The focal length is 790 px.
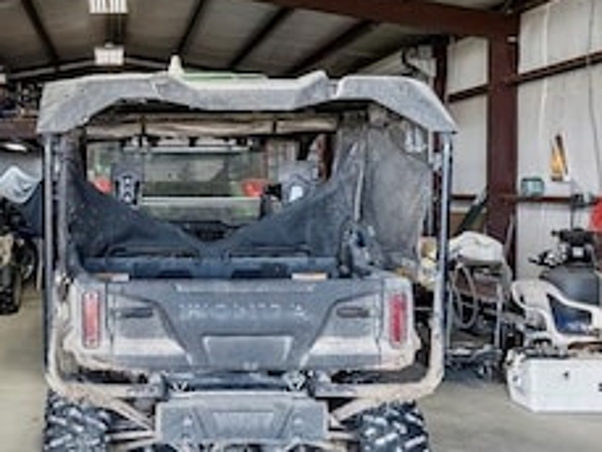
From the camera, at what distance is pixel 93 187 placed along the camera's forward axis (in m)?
4.65

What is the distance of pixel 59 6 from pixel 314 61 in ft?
15.5

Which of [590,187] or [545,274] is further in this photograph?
[590,187]

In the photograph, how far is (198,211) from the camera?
16.9 feet

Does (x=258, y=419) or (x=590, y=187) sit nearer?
(x=258, y=419)

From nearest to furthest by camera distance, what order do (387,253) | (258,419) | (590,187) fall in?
(258,419) < (387,253) < (590,187)

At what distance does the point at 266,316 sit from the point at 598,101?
5.69 metres

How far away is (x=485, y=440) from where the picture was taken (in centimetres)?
516

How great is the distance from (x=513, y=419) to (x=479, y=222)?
4572 millimetres

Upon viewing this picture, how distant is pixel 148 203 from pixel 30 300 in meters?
6.25

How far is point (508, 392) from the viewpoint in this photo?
6.37 metres

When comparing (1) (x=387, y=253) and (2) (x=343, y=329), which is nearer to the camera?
(2) (x=343, y=329)

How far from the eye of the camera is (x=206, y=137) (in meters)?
4.71

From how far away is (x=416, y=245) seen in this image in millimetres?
4389

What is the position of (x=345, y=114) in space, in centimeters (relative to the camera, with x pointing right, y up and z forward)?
(21, 61, 446)

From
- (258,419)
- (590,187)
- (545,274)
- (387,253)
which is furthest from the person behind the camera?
(590,187)

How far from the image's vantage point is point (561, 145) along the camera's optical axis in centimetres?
854

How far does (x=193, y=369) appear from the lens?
10.4 ft

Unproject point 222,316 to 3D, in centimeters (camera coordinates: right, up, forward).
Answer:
(-33, -36, 318)

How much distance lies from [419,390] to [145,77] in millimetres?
1660

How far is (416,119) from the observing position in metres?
3.32

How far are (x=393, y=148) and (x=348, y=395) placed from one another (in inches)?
64.0

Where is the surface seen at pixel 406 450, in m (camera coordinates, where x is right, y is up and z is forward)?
(0.40, -0.94, 3.58)
